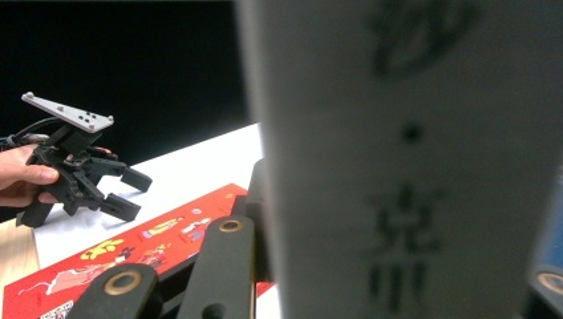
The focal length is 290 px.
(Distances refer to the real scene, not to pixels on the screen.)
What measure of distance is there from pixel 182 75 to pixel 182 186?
2.959ft

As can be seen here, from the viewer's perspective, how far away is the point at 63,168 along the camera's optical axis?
0.323m

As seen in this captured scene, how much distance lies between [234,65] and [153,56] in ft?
1.154

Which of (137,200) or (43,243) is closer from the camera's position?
(43,243)

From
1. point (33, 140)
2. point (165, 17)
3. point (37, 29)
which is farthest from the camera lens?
point (165, 17)

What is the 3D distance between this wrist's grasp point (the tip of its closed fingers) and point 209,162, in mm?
421

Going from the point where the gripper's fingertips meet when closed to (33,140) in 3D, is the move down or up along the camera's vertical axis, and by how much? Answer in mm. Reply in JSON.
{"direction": "up", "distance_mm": 30}

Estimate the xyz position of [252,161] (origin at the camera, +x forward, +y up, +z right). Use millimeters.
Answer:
(492, -2, -48)

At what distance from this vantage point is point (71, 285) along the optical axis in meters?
0.250

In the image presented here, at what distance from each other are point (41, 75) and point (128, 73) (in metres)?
0.259

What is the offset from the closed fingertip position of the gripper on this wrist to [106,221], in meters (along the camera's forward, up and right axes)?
(0.251, -0.071, -0.229)

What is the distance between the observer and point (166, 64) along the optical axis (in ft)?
3.785

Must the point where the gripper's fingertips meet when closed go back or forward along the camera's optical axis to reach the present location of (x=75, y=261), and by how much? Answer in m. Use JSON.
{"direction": "forward", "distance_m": 0.167}

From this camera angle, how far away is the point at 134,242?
0.966 ft

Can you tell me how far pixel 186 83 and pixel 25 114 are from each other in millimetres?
548

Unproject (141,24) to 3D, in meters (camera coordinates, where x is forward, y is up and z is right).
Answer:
(1.073, 0.507, -0.522)

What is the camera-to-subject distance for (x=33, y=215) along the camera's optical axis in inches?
13.77

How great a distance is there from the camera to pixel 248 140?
60.1 centimetres

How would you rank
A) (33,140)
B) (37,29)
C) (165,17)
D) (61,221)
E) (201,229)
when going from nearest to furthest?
(201,229), (33,140), (61,221), (37,29), (165,17)

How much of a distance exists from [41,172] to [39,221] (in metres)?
0.096

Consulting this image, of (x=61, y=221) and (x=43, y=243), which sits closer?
(x=43, y=243)

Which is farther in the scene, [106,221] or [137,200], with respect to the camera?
[137,200]

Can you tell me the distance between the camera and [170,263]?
0.855ft

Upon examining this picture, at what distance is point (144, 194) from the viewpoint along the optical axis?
1.381ft

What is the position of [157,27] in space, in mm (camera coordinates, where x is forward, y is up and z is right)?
(1103, 510, -476)

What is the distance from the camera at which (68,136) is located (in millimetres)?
324

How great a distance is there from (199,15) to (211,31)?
75 millimetres
